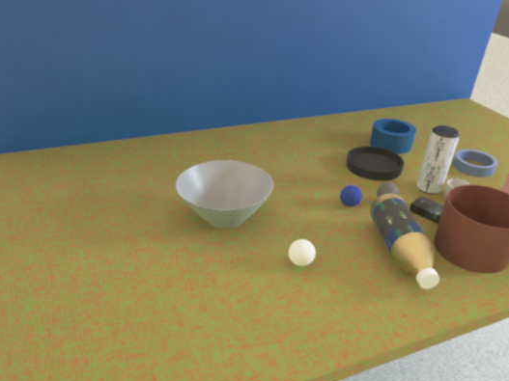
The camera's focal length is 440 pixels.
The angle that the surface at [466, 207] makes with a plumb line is 1 degree.
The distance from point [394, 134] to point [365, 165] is 12.0 cm.
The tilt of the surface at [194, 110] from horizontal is 90 degrees.
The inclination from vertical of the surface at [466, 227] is 0 degrees.
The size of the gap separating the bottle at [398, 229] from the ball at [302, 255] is 12.3 cm.
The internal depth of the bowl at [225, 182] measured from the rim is 7.3 cm.
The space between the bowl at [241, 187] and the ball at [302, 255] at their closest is 8.6 cm.
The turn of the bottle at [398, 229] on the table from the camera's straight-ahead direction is 6 degrees.
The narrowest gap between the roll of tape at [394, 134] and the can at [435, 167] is 13.6 cm.
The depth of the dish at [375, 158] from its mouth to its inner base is 1.7 cm.
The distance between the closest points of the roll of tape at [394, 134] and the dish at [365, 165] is 2.5 cm.
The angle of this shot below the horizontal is 31 degrees.
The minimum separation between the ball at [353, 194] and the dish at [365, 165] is 9.9 cm.
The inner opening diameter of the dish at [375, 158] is 12.2 cm.
